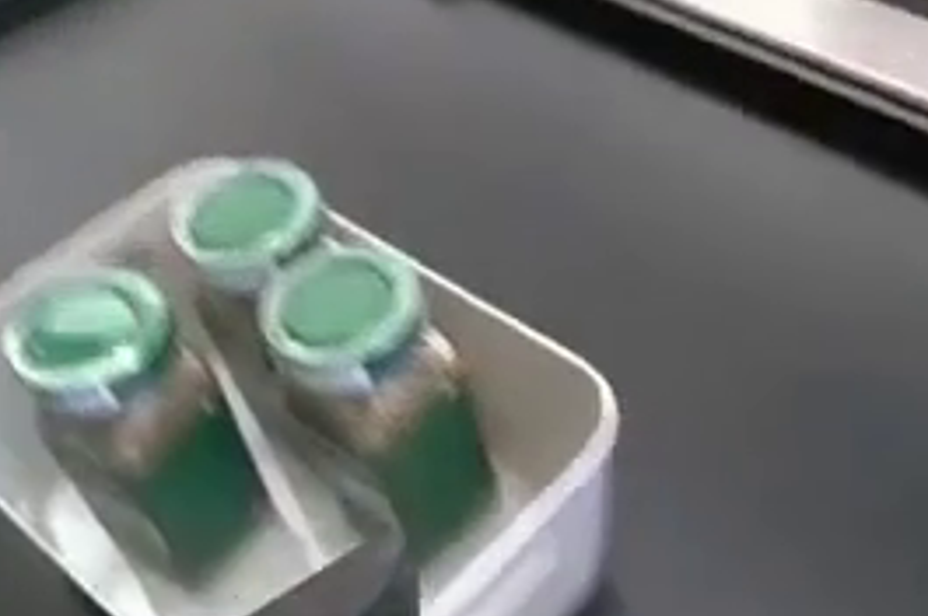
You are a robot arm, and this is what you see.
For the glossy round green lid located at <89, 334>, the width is 5 cm.
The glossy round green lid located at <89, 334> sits 32 cm from the camera.
